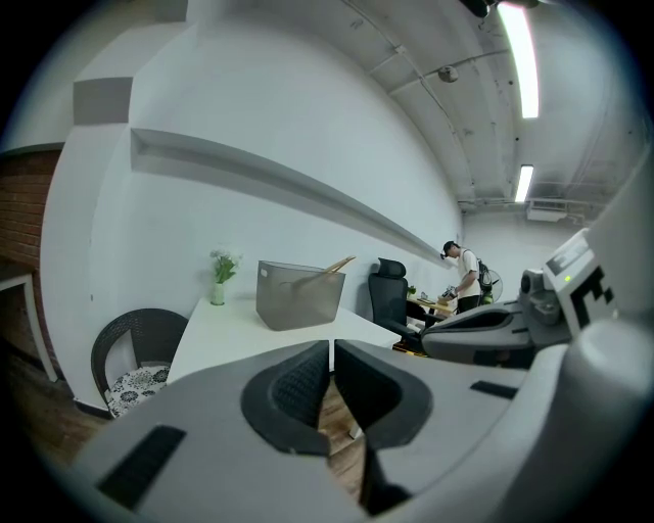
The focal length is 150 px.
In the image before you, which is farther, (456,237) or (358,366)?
(456,237)

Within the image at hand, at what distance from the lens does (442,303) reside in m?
1.858

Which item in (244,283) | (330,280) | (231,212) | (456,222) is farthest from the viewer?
(456,222)

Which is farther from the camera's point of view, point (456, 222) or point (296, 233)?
point (456, 222)

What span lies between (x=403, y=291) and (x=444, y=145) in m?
2.620

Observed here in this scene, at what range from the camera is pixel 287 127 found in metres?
0.687

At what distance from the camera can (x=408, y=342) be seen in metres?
1.232

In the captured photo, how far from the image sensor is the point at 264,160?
67.2 centimetres

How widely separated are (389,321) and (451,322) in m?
0.934

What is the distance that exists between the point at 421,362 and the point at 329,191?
1041 millimetres

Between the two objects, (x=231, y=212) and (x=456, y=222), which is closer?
(x=231, y=212)

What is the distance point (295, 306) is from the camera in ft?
1.827

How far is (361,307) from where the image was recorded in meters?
1.401

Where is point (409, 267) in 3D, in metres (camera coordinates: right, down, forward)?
(1.085, 0.076, 1.922)

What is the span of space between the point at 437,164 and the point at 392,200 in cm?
219.3

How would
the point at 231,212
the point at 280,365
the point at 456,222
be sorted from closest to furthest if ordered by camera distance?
the point at 280,365
the point at 231,212
the point at 456,222

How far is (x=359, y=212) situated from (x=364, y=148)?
0.538 m

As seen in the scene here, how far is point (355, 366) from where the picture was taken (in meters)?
0.079

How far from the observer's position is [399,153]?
4.582 ft

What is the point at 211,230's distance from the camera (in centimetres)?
67.3

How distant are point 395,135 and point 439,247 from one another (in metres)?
1.895

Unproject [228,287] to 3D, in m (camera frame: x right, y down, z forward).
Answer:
(-0.540, 0.142, 0.746)

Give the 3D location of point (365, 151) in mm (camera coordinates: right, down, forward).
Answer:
(299, -884, 1068)
